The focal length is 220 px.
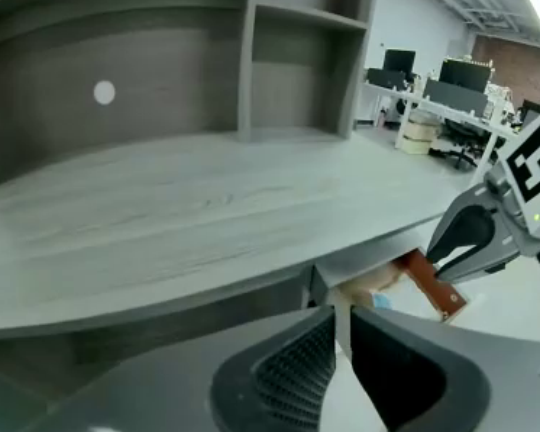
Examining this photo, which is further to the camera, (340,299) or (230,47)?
(230,47)

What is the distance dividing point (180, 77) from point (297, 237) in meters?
0.45

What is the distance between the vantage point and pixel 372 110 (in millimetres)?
3499

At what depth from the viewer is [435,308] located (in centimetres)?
27.7

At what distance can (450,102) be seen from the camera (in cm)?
156.7

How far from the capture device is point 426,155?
253.0cm

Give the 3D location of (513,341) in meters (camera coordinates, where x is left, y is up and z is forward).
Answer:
(-0.077, -0.047, 0.039)

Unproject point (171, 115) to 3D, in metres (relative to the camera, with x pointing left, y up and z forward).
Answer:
(0.238, 0.225, 0.485)

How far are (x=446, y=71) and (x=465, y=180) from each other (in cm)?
136.5

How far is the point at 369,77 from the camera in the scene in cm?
277.7

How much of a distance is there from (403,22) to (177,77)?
4164mm

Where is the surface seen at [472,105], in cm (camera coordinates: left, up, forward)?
(-190.2, 110.0, 134.2)

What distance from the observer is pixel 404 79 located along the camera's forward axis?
85.11 inches

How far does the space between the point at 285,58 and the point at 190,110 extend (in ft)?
0.85

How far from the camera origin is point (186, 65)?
42.8 cm

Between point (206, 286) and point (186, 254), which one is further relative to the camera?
point (186, 254)

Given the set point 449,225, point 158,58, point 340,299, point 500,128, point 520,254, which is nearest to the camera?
point 520,254

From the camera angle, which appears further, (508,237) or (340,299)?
(340,299)

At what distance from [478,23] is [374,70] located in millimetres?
2999

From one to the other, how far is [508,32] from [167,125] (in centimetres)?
593.3

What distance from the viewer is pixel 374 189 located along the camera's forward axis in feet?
1.00

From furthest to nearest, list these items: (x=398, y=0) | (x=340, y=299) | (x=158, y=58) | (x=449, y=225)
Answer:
(x=398, y=0) > (x=158, y=58) > (x=340, y=299) > (x=449, y=225)

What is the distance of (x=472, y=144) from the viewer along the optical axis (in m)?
2.00
